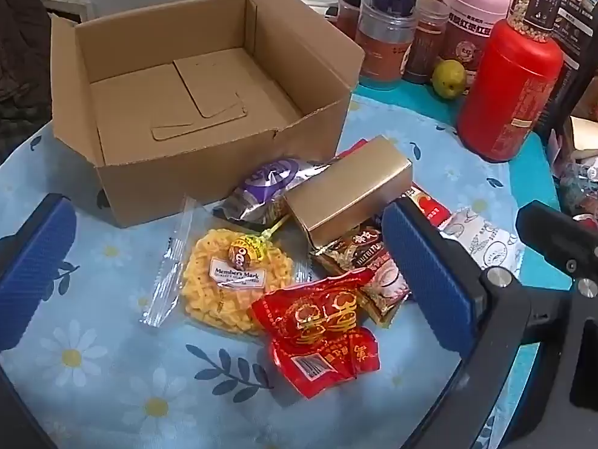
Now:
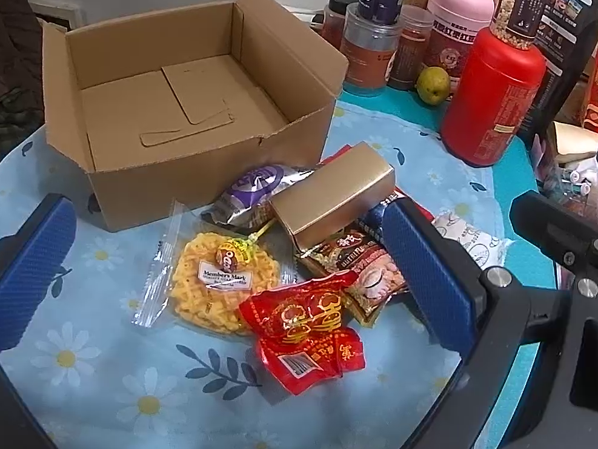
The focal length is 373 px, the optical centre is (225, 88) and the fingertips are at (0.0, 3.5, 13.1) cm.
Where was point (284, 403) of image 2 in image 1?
[296, 406]
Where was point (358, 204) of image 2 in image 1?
[375, 200]
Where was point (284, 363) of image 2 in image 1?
[297, 364]
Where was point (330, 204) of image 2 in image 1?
[346, 200]
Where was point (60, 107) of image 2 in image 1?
[68, 101]
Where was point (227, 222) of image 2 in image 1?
[240, 218]
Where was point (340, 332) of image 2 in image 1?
[354, 332]
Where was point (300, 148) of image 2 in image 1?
[315, 142]
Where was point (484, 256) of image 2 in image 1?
[502, 254]
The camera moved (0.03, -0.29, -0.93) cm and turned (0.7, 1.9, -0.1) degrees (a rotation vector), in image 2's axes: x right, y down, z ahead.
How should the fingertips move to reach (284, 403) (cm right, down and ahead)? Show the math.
Same point in image 1: (296, 406)
Lens distortion: too large to triangulate
Depth by eye ≈ 18.9 cm
Right of the camera ≈ 4.1 cm
Down from the camera ≈ 22.0 cm
Offset = (right, down, depth) - fingertips = (4.1, 22.0, 18.9) - (0.0, 3.5, 13.1) = (4.1, 18.5, 5.8) cm
Would closing now pinch that exact spot? no
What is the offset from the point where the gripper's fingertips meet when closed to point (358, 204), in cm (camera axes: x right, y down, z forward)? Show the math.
Same point in image 1: (375, 200)
Lens distortion: too large to triangulate
Depth by eye ≈ 27.9 cm
Right of the camera ≈ 10.8 cm
Down from the camera ≈ 9.4 cm
Offset = (right, down, depth) - fingertips = (10.8, 9.4, 27.9) - (0.0, 3.5, 13.1) = (10.8, 5.9, 14.8) cm
Would closing now pinch that exact spot? no
